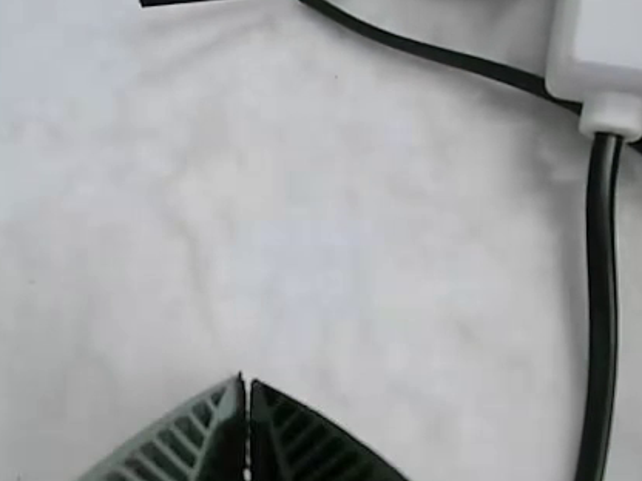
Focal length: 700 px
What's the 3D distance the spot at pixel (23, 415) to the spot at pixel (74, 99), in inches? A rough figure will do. 3 in
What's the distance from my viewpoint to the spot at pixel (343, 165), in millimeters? 149 mm
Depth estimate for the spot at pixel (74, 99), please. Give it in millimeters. 169 mm
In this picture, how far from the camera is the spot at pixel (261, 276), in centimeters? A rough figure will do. 15 cm
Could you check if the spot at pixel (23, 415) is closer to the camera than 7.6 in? Yes
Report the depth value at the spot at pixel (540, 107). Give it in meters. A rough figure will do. 0.14 m
